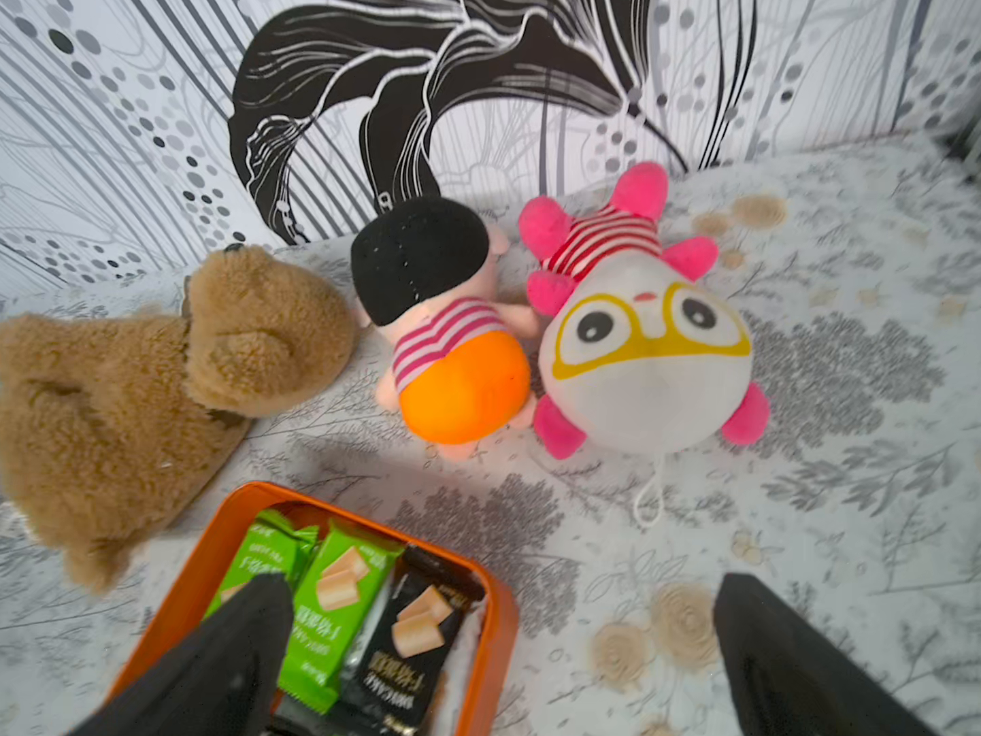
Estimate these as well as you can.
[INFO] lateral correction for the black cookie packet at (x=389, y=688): Left.
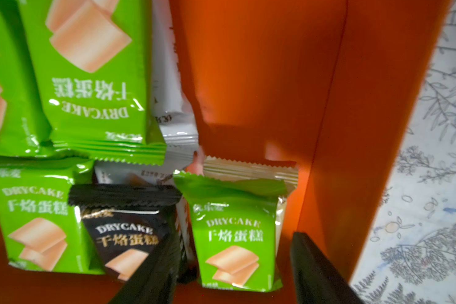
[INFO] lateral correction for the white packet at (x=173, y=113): Left.
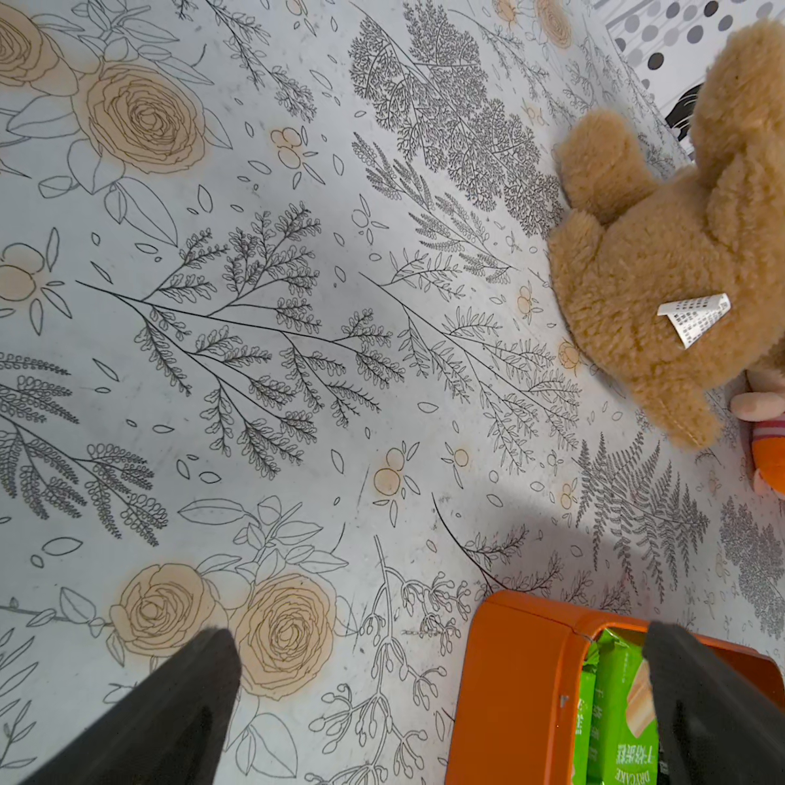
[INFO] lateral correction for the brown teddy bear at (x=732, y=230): Right.
